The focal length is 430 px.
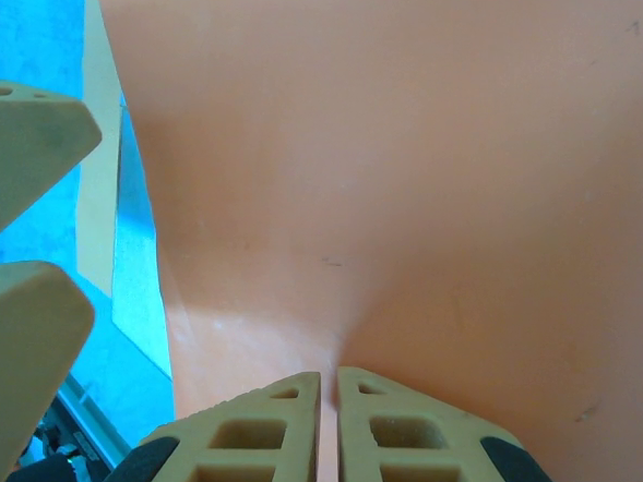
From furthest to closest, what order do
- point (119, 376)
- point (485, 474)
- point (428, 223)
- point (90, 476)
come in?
point (90, 476)
point (119, 376)
point (428, 223)
point (485, 474)

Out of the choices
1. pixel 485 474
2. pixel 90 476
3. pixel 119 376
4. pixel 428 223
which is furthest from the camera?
pixel 90 476

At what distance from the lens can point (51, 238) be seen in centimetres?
41.9

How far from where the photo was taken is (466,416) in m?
0.070

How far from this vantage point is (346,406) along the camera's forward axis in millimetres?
75

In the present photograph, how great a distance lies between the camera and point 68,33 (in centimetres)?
34.8

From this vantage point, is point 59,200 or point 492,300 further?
point 59,200

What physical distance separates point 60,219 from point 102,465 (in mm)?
223

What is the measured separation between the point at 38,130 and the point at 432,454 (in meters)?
0.150

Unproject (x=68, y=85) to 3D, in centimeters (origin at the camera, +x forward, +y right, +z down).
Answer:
(35.8, -21.2, -13.0)

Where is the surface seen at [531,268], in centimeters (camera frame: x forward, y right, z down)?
(7.0, 3.5, 0.5)

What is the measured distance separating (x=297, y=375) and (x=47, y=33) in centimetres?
43.0

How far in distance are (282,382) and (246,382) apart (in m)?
0.043

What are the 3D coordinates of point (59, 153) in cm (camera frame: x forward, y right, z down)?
(14.8, -9.0, -3.0)

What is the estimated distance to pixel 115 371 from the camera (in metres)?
0.349

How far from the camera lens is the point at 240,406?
0.246 ft

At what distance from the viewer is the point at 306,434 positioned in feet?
0.218

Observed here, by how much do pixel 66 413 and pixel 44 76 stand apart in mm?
325

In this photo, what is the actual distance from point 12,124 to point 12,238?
45.9cm

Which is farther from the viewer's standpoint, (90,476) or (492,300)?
(90,476)

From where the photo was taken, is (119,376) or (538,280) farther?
(119,376)

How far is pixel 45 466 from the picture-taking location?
38.3 centimetres

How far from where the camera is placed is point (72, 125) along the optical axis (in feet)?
0.479
